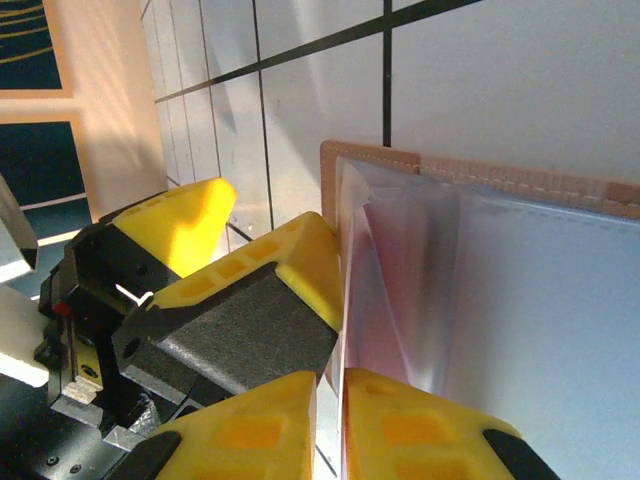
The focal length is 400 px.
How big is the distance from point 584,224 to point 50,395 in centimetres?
14.4

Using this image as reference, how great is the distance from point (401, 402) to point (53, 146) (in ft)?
2.142

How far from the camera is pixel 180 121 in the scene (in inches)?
15.55

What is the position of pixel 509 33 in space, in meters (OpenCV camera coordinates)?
(0.037, -0.041, 0.076)

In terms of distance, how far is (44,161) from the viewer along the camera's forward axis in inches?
22.09

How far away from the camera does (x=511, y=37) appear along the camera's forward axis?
0.076 metres

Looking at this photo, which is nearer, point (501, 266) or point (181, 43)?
point (501, 266)

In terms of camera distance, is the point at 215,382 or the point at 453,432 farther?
the point at 215,382

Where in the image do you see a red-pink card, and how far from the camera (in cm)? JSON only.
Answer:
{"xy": [385, 290], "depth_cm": 10.7}

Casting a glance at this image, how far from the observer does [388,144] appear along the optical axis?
0.378ft

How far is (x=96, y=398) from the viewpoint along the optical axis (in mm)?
120

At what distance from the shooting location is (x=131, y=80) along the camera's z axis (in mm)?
583

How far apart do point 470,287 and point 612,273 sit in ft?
0.098

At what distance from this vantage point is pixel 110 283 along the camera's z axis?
18.9cm

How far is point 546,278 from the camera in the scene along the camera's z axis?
70 millimetres

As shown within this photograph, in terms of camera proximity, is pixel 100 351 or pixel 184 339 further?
pixel 100 351

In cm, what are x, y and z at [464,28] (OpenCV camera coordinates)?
(3.1, -4.7, 8.5)
